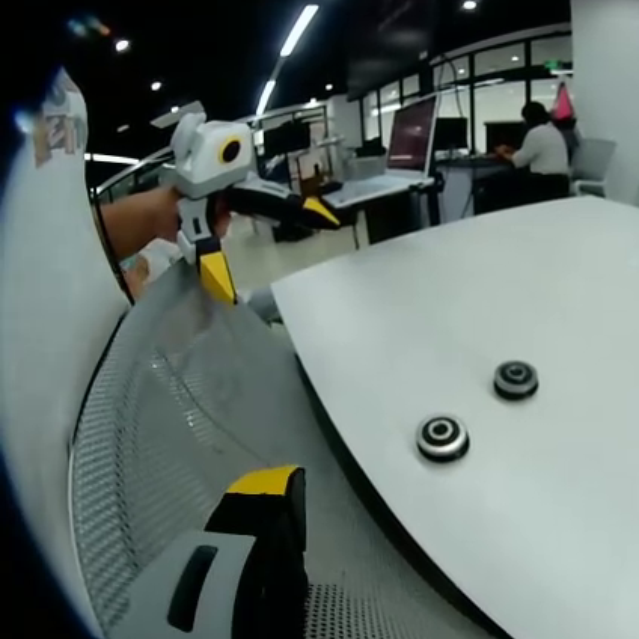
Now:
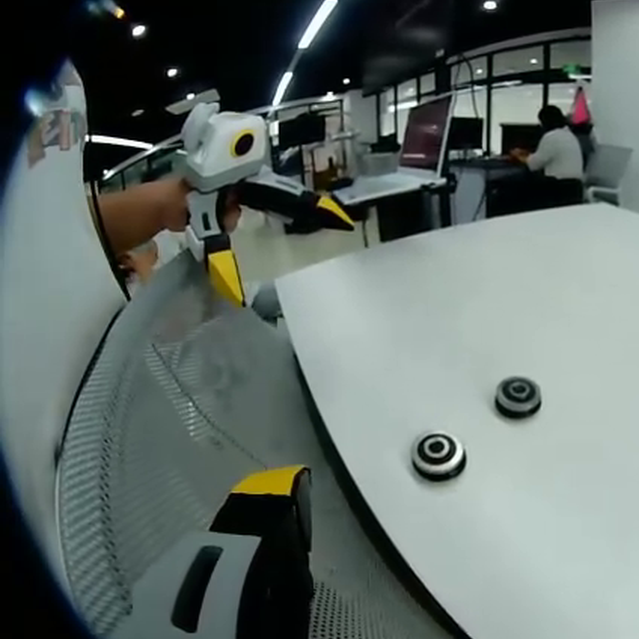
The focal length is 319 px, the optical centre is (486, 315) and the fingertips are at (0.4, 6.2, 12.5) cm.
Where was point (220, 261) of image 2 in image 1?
[212, 262]
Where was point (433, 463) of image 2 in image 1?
[437, 445]
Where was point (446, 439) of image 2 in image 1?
[449, 422]
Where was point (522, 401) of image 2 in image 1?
[519, 383]
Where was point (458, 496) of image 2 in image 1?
[463, 478]
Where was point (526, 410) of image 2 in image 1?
[524, 392]
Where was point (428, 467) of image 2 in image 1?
[433, 449]
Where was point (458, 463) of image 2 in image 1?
[462, 445]
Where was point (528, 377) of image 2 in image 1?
[524, 361]
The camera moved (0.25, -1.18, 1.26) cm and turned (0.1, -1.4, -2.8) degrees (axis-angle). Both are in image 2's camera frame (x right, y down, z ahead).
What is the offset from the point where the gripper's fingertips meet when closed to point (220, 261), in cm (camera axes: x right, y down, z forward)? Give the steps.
Match in image 1: (212, 262)
Lens distortion: too large to triangulate
Depth ≈ 18.0 cm
Right of the camera ≈ -20.5 cm
Down from the camera ≈ -4.2 cm
Offset = (right, down, depth) - fingertips = (-20.5, -4.2, 18.0) - (0.4, 6.2, 12.5) = (-20.9, -10.4, 5.5) cm
Would closing now pinch that exact spot? no
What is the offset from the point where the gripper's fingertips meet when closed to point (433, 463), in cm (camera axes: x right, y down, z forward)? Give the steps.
Match in image 1: (437, 445)
Lens distortion: too large to triangulate
Depth ≈ 22.1 cm
Right of the camera ≈ -4.0 cm
Down from the camera ≈ 11.2 cm
Offset = (right, down, depth) - fingertips = (-4.0, 11.2, 22.1) - (0.4, 6.2, 12.5) = (-4.4, 5.0, 9.6) cm
Would closing now pinch that exact spot? no
